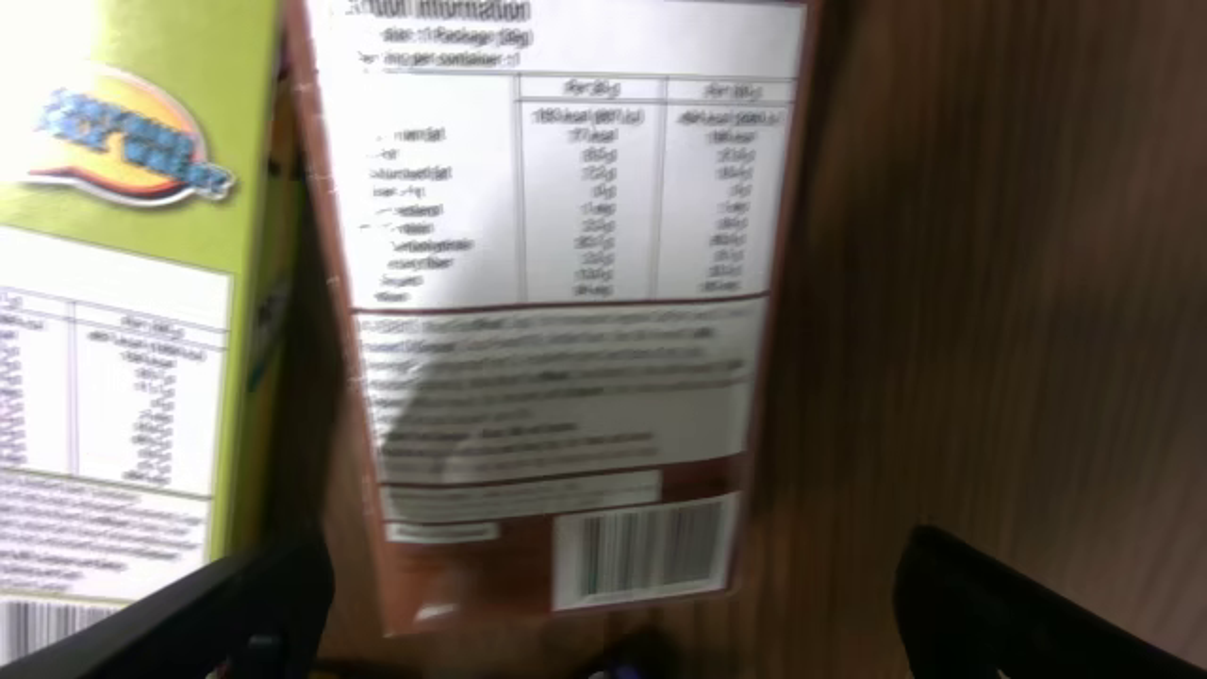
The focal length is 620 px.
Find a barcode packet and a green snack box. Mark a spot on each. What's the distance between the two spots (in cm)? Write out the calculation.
Barcode packet: pixel (555, 138), depth ≈ 8.9 cm
Green snack box: pixel (148, 206), depth ≈ 8.8 cm
Offset across the image ≈ 6.0 cm
Depth offset = 8.9 - 8.8 = 0.1 cm
Distance = √(offset across the image² + depth offset²) = √(6.0² + 0.1²) = 6.0 cm
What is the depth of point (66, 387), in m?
0.098
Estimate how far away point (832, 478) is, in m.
0.160
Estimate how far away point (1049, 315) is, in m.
0.149
